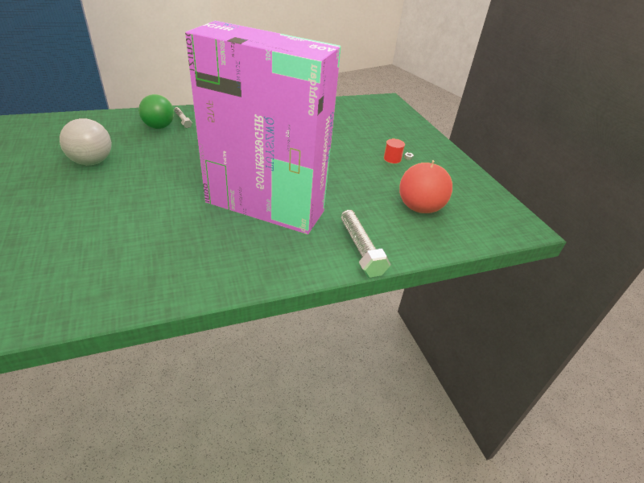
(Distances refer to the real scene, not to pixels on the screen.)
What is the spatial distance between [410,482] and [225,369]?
24.35 inches

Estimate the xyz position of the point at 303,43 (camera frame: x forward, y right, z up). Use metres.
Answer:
(0.452, -0.020, 0.211)

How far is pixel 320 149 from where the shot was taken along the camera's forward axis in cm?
49.8

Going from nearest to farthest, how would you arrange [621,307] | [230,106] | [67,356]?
[67,356] → [230,106] → [621,307]

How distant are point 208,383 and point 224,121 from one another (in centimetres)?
100.3

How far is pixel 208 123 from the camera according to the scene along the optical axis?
20.04 inches

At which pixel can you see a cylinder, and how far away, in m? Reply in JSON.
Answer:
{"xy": [394, 150], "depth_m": 0.704}

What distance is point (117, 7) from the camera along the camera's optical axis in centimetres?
230.5

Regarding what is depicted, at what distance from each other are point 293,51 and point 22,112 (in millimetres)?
2187

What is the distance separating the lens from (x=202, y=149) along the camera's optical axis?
1.759 feet

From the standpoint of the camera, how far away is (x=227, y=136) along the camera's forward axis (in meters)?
0.510

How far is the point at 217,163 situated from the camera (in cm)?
54.1

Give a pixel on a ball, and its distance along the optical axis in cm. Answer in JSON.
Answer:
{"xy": [156, 111], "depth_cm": 70.5}

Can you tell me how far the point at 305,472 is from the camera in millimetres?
1119

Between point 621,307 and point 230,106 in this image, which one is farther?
point 621,307

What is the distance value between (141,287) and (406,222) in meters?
0.350

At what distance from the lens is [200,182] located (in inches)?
24.77

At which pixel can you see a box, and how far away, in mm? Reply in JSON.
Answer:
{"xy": [263, 121], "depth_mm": 479}

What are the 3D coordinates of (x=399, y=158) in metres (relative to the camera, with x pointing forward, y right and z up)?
(0.716, 0.131, 0.139)

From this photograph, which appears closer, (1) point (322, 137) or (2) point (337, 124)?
(1) point (322, 137)
